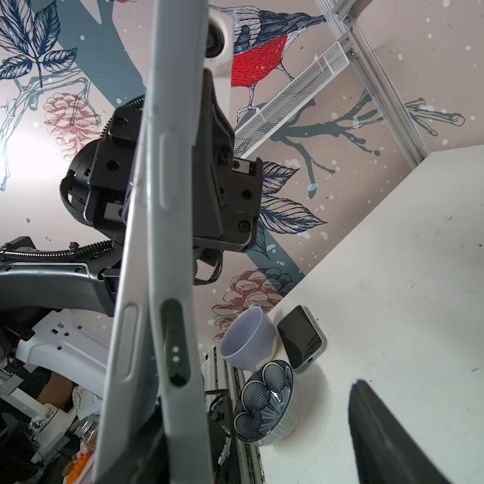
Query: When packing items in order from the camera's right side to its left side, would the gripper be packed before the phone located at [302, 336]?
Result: no
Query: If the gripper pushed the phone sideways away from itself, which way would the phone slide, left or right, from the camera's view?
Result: right
